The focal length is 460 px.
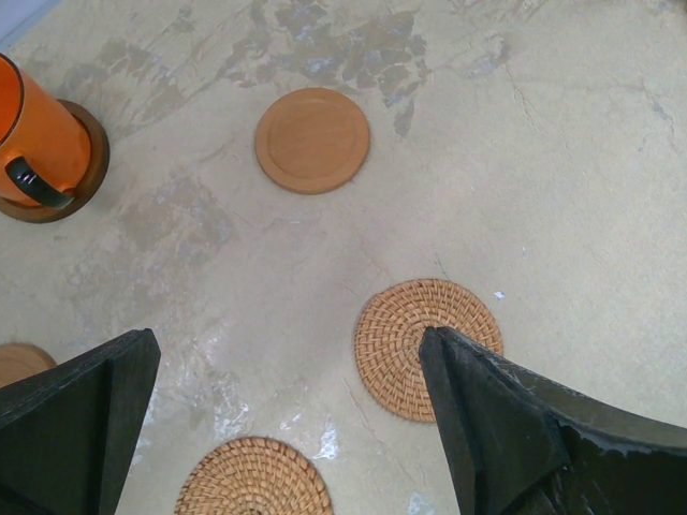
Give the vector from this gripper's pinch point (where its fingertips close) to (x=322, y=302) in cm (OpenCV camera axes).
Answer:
(0.1, 0.6, 18.8)

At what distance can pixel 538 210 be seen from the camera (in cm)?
34.3

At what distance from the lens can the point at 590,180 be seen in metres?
0.347

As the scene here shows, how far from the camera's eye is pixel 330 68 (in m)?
0.382

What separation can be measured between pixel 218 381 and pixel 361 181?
18.2 cm

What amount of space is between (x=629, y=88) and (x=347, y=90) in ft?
0.705

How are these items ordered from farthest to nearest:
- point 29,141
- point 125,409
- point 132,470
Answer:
point 132,470
point 29,141
point 125,409

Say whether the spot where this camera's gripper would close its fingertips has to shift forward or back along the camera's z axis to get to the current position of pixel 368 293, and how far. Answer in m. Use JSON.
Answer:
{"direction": "forward", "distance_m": 0.187}

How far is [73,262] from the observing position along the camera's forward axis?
35.3 centimetres

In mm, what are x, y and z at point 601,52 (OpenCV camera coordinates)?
(201, -160, 372)

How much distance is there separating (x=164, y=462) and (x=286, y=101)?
0.287m

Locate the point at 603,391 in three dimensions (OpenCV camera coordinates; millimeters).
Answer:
(170, 88, 310)

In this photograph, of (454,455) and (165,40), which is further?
(165,40)

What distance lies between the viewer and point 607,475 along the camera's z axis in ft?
0.206

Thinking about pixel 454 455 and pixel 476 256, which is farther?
pixel 476 256

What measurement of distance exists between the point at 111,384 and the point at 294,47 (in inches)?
13.73

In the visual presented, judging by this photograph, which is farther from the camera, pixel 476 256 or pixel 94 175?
pixel 94 175

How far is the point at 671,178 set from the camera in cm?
34.4

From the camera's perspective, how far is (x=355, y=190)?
1.162 feet

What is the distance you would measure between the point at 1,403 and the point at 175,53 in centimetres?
38.7

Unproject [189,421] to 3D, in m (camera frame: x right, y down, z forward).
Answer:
(-0.110, 0.116, 0.319)

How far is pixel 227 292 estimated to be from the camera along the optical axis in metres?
0.340

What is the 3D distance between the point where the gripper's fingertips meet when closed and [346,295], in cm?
18.9

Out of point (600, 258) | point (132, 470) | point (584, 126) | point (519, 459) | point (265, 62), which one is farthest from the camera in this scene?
point (265, 62)

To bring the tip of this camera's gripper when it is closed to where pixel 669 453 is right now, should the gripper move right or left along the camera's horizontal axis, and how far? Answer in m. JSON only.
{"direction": "right", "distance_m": 0.053}

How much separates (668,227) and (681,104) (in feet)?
0.324

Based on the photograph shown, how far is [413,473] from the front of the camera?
303 millimetres
